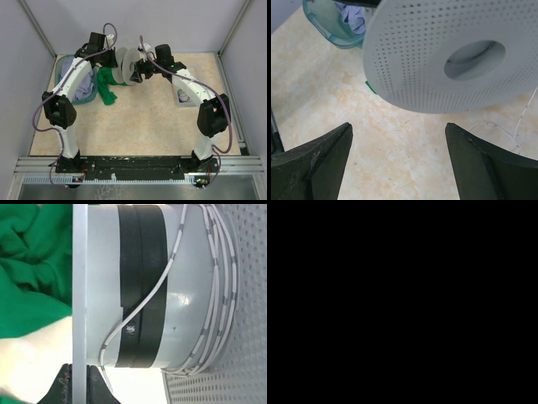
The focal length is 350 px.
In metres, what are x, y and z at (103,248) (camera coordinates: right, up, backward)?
(-0.012, 0.021, -0.138)

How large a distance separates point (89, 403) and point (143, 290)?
0.058m

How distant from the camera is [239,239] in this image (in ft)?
0.478

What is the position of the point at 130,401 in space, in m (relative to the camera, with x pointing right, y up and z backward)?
(-0.004, -0.104, -0.370)

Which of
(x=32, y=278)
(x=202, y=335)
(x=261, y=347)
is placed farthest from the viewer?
(x=32, y=278)

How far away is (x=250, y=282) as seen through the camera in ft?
0.451

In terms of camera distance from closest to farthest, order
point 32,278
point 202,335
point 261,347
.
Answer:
1. point 261,347
2. point 202,335
3. point 32,278

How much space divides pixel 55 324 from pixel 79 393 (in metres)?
0.254

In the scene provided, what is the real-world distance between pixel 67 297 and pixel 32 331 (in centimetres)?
4.5

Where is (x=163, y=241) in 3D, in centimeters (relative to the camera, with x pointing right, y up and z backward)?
(1.1, 2.4, -14.3)

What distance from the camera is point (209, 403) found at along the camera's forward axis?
6.66 inches

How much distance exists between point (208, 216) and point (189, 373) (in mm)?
77

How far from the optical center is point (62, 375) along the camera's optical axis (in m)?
0.123

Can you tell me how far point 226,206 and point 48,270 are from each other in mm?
192

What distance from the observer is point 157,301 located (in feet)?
0.471

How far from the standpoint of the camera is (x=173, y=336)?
6.04 inches

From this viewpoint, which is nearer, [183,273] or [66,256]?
[183,273]

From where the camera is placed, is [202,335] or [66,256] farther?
[66,256]

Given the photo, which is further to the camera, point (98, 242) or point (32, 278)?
point (32, 278)

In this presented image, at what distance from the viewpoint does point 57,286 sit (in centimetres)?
31.7

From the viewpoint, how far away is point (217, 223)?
0.154m

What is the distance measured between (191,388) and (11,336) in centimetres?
17.8

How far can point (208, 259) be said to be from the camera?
0.489ft
